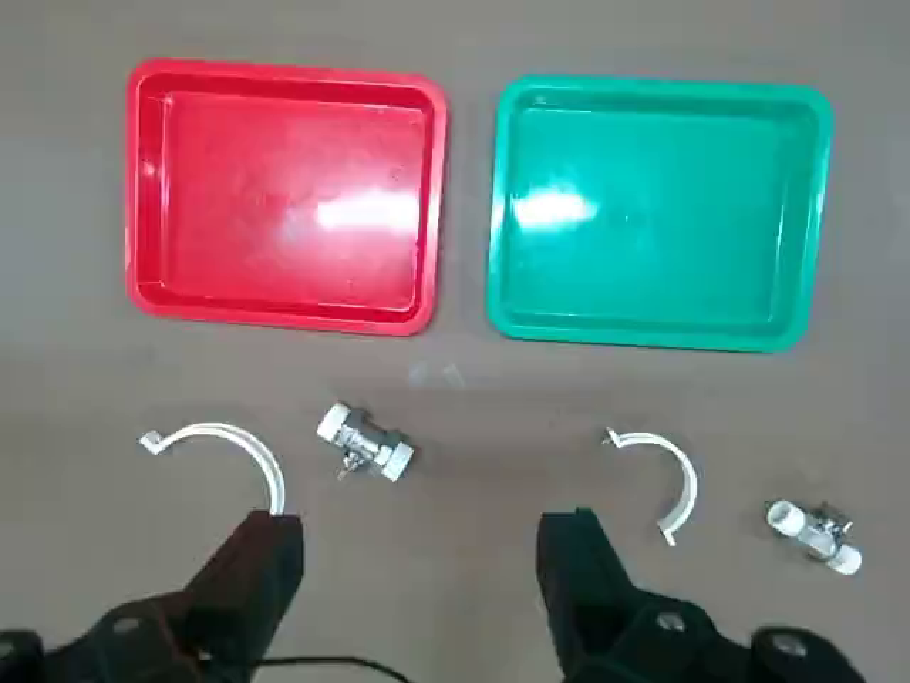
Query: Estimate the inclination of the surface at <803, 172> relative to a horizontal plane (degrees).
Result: approximately 61°
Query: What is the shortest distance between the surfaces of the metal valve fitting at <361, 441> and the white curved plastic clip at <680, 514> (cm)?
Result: approximately 20.8 centimeters
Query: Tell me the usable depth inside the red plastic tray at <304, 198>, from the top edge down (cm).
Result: approximately 2.5 centimeters
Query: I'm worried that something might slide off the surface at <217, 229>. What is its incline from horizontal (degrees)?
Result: approximately 0°
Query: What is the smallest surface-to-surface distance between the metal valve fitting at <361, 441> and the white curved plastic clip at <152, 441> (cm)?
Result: approximately 7.1 centimeters
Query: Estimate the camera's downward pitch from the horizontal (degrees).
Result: approximately 83°
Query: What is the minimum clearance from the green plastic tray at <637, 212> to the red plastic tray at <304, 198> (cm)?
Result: approximately 5.0 centimeters
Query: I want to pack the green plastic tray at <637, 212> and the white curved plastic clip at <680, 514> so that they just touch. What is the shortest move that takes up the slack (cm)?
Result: approximately 9.6 centimeters
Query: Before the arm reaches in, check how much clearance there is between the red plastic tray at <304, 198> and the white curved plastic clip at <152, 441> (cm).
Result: approximately 11.7 centimeters
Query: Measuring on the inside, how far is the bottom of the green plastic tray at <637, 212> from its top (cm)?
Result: approximately 2.6 centimeters
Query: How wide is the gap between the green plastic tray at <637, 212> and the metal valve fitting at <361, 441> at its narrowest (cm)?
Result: approximately 15.6 centimeters
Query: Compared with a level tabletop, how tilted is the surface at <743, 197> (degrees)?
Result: approximately 1°
